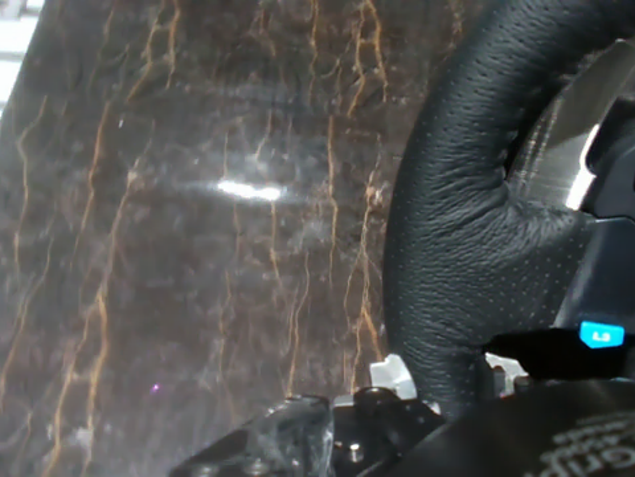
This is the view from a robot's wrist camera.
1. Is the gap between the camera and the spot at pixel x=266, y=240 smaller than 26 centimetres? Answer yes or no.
No
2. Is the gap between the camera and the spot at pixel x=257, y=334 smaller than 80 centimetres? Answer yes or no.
Yes
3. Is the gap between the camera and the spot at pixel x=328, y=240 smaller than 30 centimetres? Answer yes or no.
No
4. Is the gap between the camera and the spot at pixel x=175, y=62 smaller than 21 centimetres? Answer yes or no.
No
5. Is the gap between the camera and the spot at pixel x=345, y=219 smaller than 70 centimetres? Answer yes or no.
Yes
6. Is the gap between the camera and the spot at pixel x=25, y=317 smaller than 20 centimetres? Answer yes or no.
No
